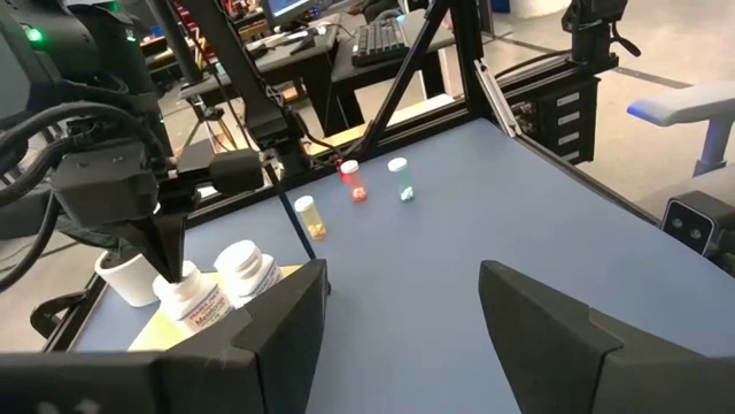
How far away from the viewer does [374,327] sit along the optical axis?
0.39 metres

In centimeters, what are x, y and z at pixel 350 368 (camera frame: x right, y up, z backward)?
(-2.0, -15.5, -36.3)

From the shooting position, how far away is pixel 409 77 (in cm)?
65.1

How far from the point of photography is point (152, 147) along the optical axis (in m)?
0.27

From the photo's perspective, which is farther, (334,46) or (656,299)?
(334,46)

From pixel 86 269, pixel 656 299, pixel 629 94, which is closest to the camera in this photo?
pixel 656 299

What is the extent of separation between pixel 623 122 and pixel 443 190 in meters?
1.89

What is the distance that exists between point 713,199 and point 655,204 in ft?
0.30

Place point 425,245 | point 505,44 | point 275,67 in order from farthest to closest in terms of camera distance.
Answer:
point 505,44, point 275,67, point 425,245

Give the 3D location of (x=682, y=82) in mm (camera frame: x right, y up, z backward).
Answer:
(1748, 717, -2061)

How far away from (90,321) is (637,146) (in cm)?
211.4

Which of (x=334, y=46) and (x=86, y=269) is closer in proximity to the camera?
(x=334, y=46)

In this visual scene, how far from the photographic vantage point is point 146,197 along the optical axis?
235 mm

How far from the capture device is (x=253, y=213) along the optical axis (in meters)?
0.67

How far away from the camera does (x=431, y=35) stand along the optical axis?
620 mm

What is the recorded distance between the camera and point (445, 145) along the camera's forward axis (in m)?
0.66

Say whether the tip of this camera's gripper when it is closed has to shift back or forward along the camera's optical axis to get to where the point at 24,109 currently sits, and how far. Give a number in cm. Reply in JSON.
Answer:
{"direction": "forward", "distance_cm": 8.3}

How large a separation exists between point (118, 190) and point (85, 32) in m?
0.10

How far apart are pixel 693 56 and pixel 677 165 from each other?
124.0cm

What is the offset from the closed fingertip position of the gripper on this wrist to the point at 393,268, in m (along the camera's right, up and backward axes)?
(0.017, -0.052, -0.345)

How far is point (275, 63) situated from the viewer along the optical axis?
1022mm

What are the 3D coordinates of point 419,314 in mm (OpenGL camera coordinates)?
(51, -109, -389)

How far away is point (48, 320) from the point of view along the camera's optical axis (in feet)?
1.84

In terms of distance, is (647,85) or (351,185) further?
(647,85)

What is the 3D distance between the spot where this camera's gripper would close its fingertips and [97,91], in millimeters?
248

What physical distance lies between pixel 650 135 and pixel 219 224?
6.569 ft

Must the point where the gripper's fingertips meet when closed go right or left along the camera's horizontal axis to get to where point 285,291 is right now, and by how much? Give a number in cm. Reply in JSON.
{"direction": "left", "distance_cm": 2.9}
